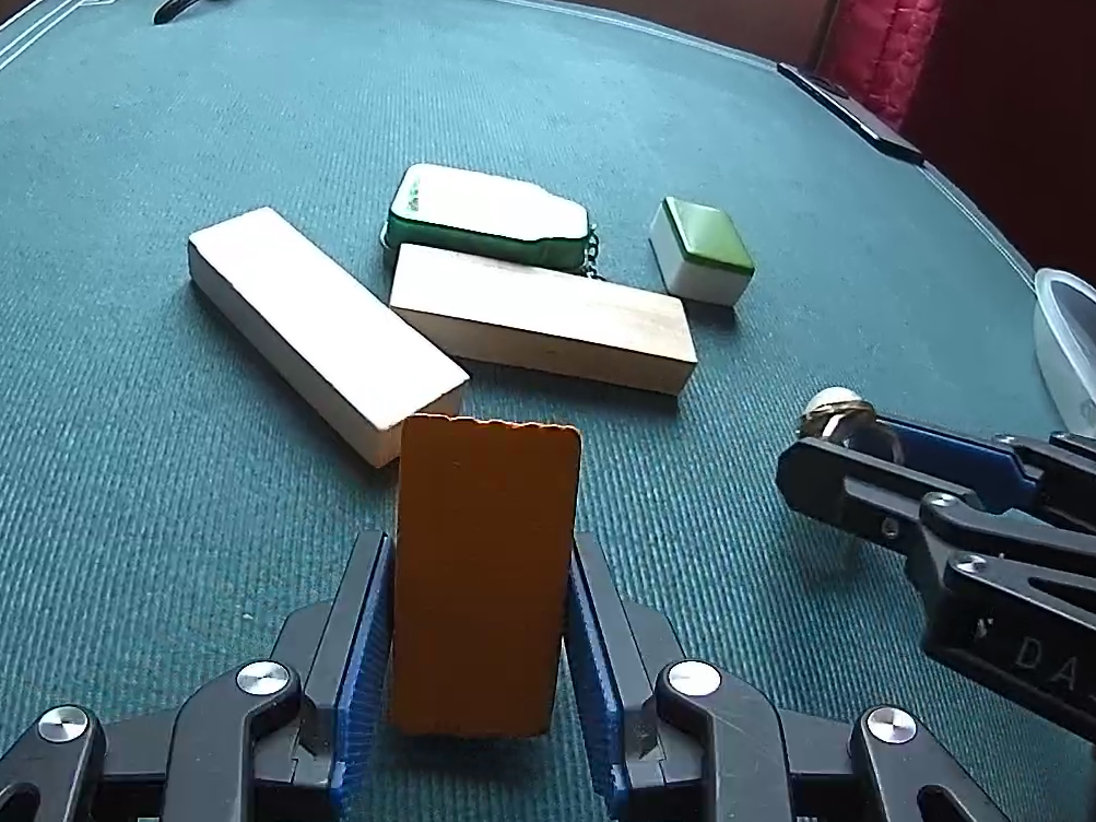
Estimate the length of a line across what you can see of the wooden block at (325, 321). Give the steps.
Real size: about 3.3 cm
Edges: (278, 371), (361, 284)
Apparent size = sqrt((361 - 278)^2 + (371 - 284)^2) = 120 px
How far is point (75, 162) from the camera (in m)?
0.23
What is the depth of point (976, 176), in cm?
59.3
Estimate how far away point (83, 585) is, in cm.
12.3
